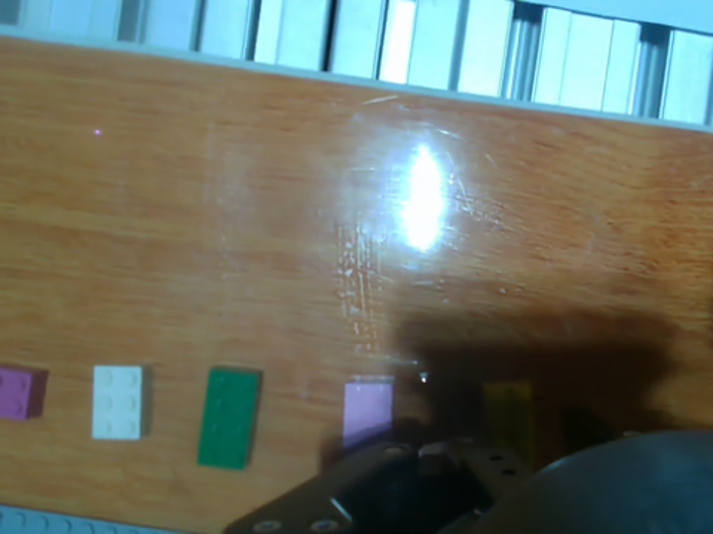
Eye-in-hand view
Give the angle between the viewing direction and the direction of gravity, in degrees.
About 5°.
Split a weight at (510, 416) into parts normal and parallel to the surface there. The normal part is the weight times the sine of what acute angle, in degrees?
About 89°.
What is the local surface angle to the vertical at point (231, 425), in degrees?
About 89°.
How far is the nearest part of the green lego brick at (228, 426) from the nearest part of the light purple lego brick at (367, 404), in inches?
About 1.1in.
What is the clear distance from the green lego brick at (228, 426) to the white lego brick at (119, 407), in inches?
About 0.7in.
